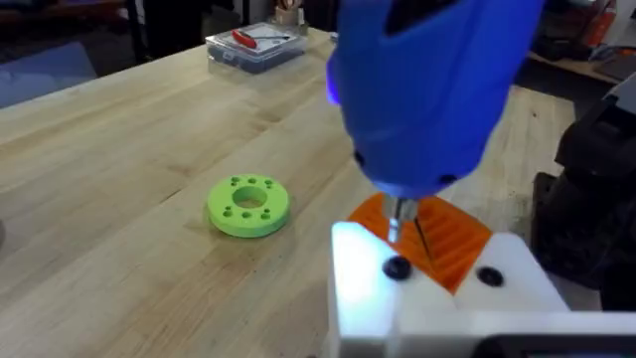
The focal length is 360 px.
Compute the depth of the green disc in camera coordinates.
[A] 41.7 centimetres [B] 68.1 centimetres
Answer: A
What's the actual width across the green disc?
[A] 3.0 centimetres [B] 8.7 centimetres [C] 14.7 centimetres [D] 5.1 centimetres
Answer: B
